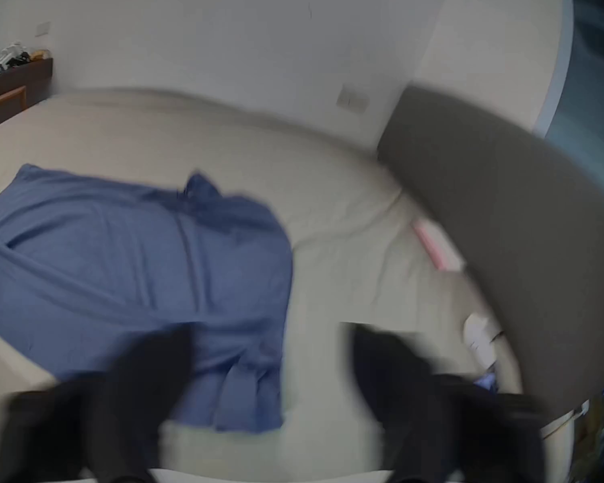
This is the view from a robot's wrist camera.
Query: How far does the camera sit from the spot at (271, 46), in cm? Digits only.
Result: 86.6
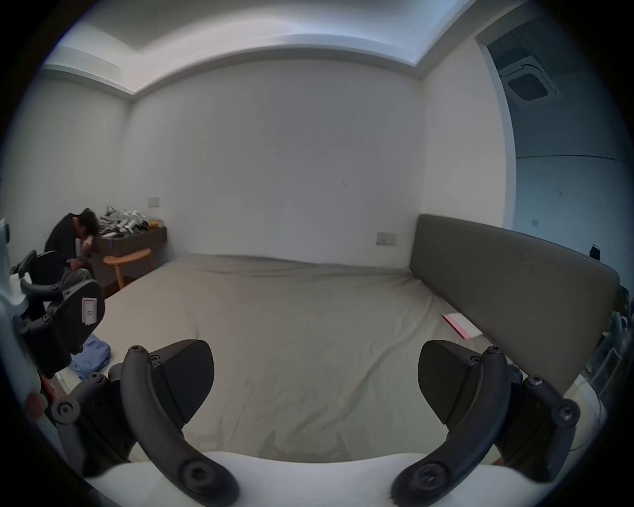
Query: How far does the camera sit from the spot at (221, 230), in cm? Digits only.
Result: 144.3
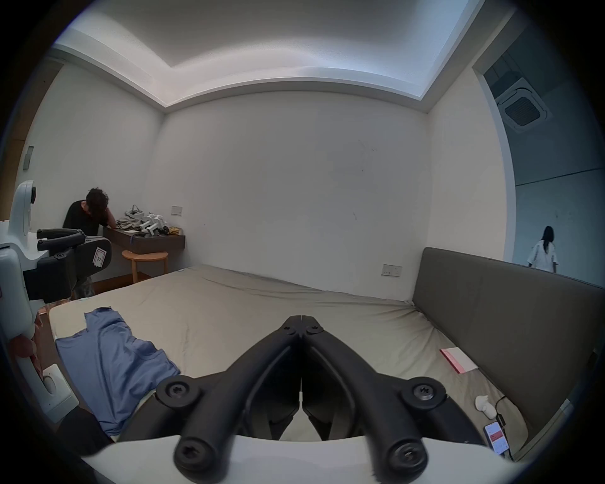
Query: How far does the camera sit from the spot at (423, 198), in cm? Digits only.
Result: 130.8
